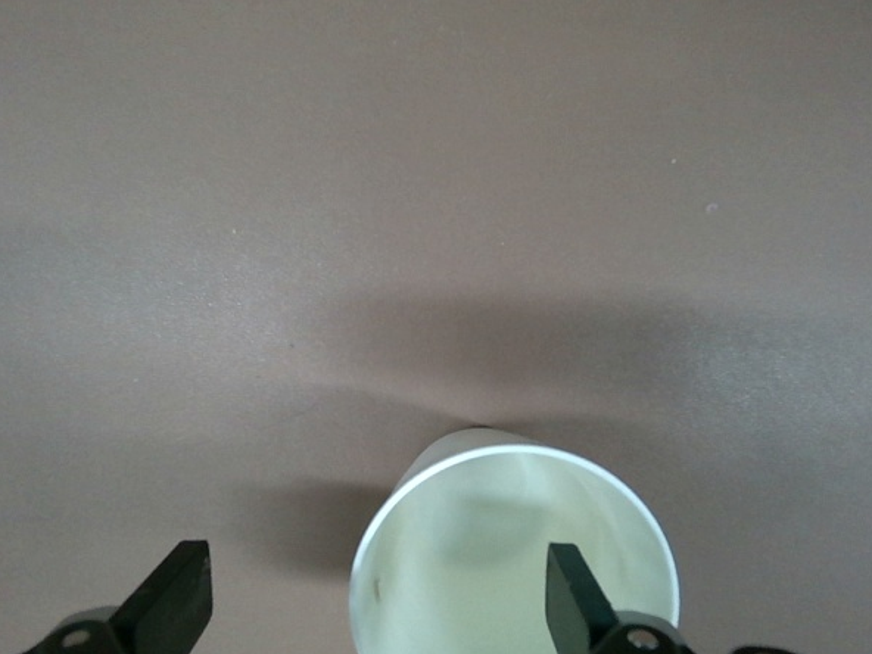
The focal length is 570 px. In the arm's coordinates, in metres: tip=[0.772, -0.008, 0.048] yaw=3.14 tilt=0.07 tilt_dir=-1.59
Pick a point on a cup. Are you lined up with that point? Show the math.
Cup: at (449, 561)
Spot straight below the gripper: (378, 574)
Gap right in the image ≈ 0.023 m
Gap up in the image ≈ -0.015 m (measured parallel to the ground, though from here the point appears above the landing spot)
Image right, in the arm's axes = (cos(yaw), sin(yaw)) = (cos(3.14), sin(3.14)) = (-1.000, 0.002)
Image up, in the arm's axes = (-sin(yaw), cos(yaw)) = (-0.002, -1.000)
Move = gap right * image right + gap up * image up = 0.023 * (-1.000, 0.002) + (-0.015) * (-0.002, -1.000) = (-0.023, 0.015) m
Goal = tip + move = (0.772, -0.008) + (-0.023, 0.015) = (0.749, 0.007) m
Length of the move = sqrt((-0.023)^2 + 0.015^2) = 0.027 m
Lined up (within 0.02 m)? 0.027 >= 0.02, so no
